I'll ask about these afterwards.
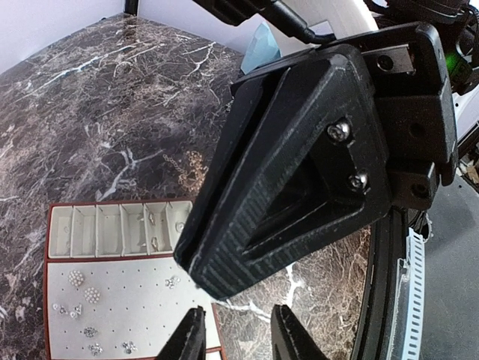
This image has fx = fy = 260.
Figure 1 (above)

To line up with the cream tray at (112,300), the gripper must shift left.
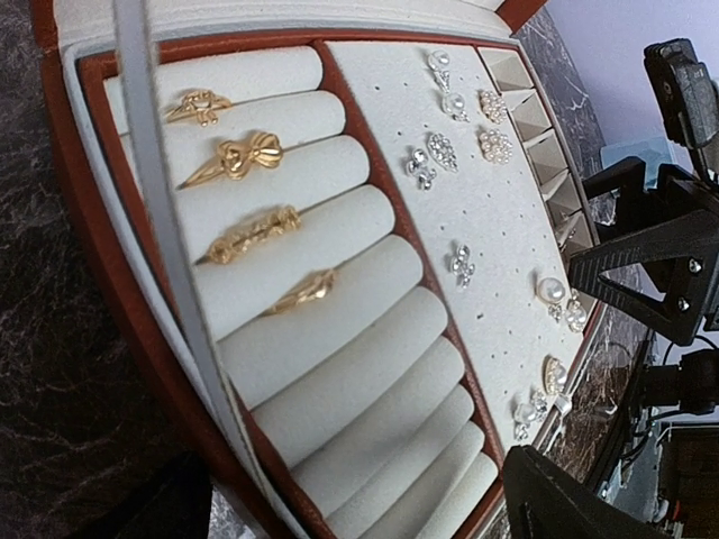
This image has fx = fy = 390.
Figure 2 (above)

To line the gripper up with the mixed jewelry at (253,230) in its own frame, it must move 65 millimeters up.
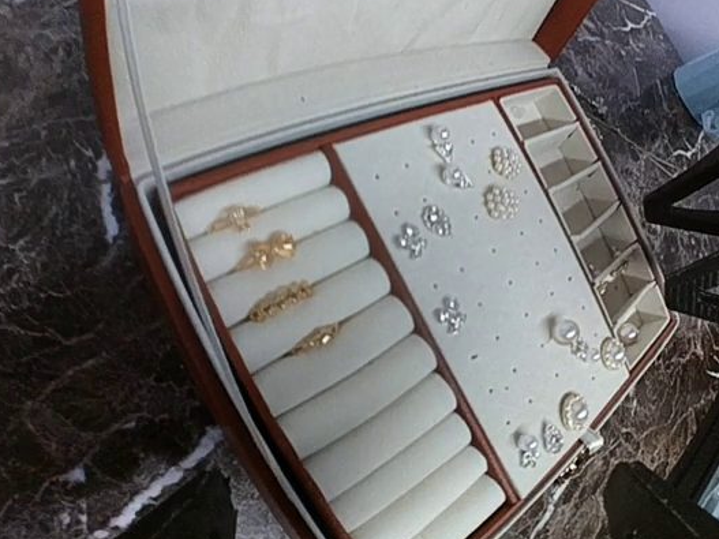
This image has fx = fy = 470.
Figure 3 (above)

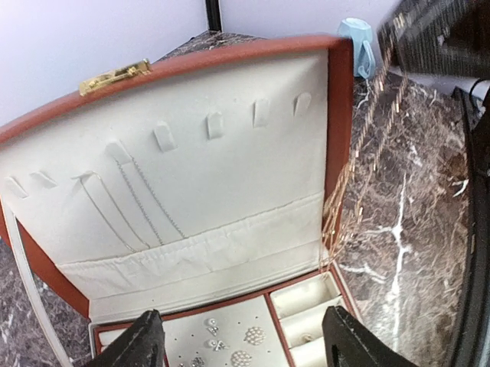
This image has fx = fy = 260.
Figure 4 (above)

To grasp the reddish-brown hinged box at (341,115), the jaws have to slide right.
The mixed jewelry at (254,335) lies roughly 102 millimeters from the fingertips.
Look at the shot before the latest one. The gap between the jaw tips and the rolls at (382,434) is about 49 millimeters.
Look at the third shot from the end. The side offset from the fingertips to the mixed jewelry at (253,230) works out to 21 millimeters to the left.
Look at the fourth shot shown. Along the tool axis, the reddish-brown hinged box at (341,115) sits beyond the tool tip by 83 millimeters.
